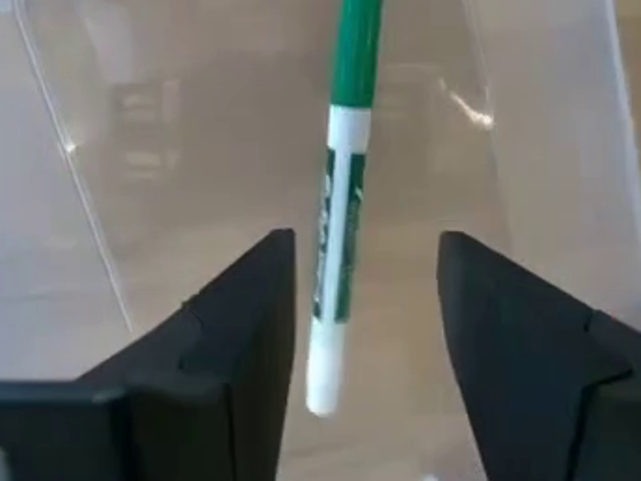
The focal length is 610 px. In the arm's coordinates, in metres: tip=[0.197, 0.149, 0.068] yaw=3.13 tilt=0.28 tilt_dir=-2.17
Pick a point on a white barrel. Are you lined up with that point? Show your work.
White barrel: pixel (341, 172)
Spot straight below the gripper: (326, 203)
Error right in the image ≈ 0.004 m
Error up in the image ≈ 0.008 m
Image right, in the arm's axes = (cos(yaw), sin(yaw)) = (cos(3.13), sin(3.13)) = (-1.000, 0.012)
Image up, in the arm's axes = (-sin(yaw), cos(yaw)) = (-0.012, -1.000)
Move = error right × image right + error up × image up = 0.004 × (-1.000, 0.012) + 0.008 × (-0.012, -1.000) = (-0.004, -0.008) m
Goal = tip + move = (0.197, 0.149) + (-0.004, -0.008) = (0.193, 0.141) m
Distance to move = √((-0.004)² + (-0.008)²) = 0.009 m
Lined up (within 0.02 m)? 0.009 < 0.02, so yes
